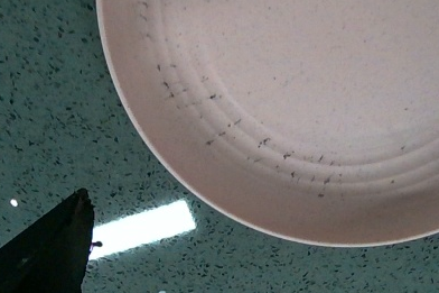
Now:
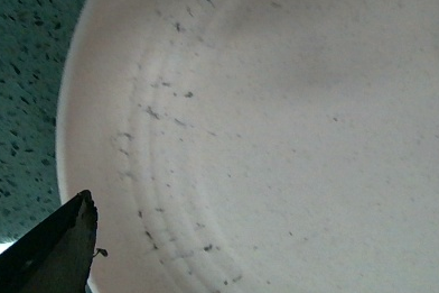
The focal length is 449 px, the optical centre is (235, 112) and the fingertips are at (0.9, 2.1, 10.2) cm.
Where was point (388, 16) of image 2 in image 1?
out of view
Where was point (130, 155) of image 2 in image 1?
[148, 20]
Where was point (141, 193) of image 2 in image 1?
[159, 51]
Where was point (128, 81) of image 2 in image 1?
out of view
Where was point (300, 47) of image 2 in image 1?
out of view
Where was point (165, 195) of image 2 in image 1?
[176, 54]
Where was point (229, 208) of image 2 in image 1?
[225, 61]
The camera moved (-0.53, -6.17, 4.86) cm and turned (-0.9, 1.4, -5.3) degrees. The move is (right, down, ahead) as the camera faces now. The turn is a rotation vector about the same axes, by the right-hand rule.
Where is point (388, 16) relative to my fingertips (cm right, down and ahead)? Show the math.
Match in image 1: out of view, so can't triangulate
Depth ≈ 14.3 cm
Right of the camera = (x - centre x) · depth / focal length = (388 - 235) · 14.3 / 449 = 4.9 cm
Down from the camera = (y - centre y) · depth / focal length = (16 - 112) · 14.3 / 449 = -3.1 cm
From the fingertips = (right, down, depth) - fingertips = (4.9, -3.1, 14.3) - (0.9, 2.1, 10.2) = (4.0, -5.2, 4.1) cm
Is that point where the fingertips would close? no
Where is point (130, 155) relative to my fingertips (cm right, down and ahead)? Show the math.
Match in image 1: (148, 20)
Lens distortion: small
Without the rotation = (148, 20) rotated by (0.9, -1.4, 5.3) degrees = (146, 4)
Parallax in y = 4 - 155 = -151 px
Pixels from centre = 4 - 112 = -108 px
Depth = (focal length · move down - pixels from centre · move ahead) / parallax = (449 · (-6.17) - (-108) · 4.86) / (-151) = (-2770.33 - (-524.88)) / (-151) = -2245.45 / (-151) = 14.9 cm
Right of the camera = (x - centre x) · depth / focal length = (130 - 235) · 14.9 / 449 = -3.5 cm
Down from the camera = (y - centre y) · depth / focal length = (155 - 112) · 14.9 / 449 = 1.4 cm
From the fingertips = (right, down, depth) - fingertips = (-3.5, 1.4, 14.9) - (0.9, 2.1, 10.2) = (-4.4, -0.7, 4.7) cm
Is that point where the fingertips would close? no
